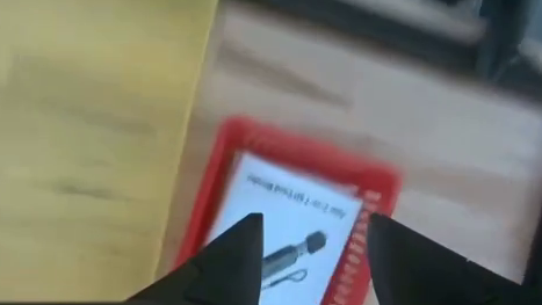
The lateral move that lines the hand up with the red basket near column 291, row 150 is 0.5 cm to the left.
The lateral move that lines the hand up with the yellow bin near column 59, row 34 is 14.6 cm to the left.
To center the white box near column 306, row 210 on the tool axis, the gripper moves 0.5 cm to the right and 5.6 cm down.
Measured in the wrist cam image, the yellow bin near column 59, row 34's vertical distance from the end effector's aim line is 4.9 cm up.
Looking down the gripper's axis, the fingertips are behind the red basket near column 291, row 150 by 11.3 cm.
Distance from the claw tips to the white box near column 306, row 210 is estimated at 12.9 cm.
